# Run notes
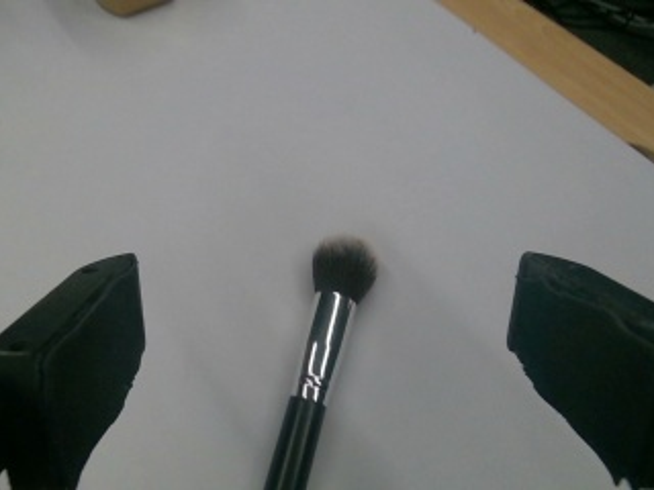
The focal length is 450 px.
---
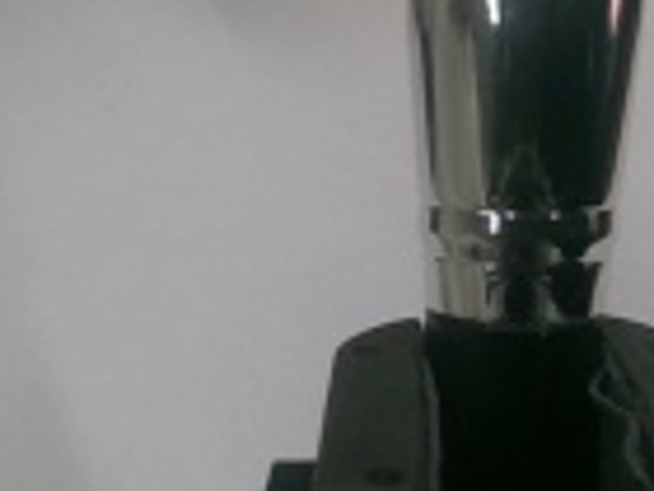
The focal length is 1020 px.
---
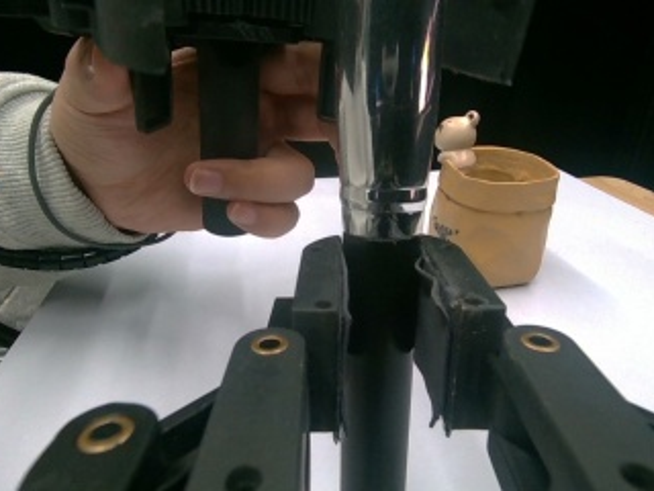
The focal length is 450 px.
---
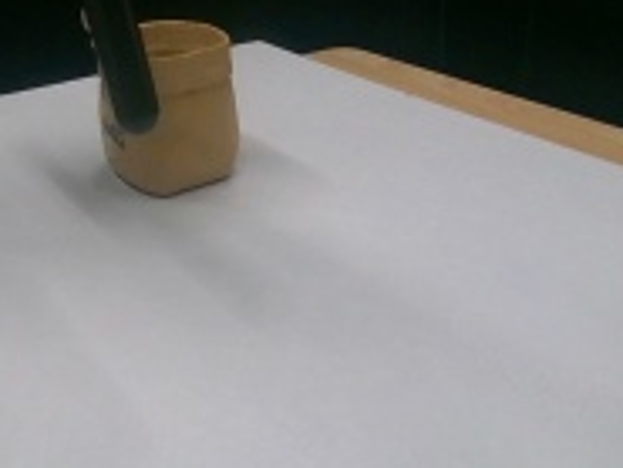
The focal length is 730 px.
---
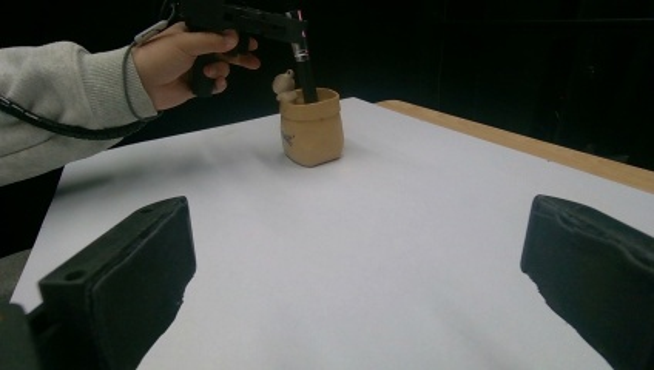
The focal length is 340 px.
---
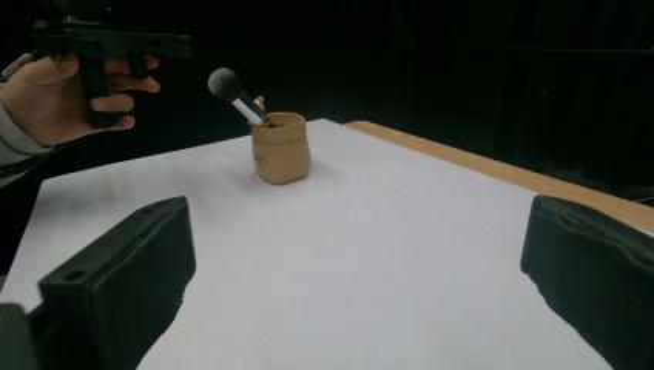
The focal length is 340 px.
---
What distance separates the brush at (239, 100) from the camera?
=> About 0.404 meters.
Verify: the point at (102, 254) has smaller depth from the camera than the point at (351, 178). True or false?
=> True.
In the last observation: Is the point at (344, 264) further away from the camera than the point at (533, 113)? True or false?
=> False.
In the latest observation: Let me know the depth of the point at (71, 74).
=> About 0.326 meters.
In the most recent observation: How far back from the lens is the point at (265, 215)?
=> About 0.372 meters.
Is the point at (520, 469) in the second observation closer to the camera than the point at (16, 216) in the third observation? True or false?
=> True.
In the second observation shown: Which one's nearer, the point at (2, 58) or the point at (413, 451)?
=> The point at (413, 451).
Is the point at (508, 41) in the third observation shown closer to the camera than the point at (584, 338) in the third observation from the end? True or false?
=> True.
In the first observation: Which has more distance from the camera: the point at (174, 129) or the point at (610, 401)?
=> The point at (174, 129).
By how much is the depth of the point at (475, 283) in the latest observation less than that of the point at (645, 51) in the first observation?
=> 1.276 meters.
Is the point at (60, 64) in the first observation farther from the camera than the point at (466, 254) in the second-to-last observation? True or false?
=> True.
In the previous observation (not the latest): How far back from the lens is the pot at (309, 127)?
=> About 0.382 meters.
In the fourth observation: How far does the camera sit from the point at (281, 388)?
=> About 0.259 meters.
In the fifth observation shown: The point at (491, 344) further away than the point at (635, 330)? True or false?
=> True.
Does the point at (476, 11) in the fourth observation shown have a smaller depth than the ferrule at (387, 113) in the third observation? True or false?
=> False.
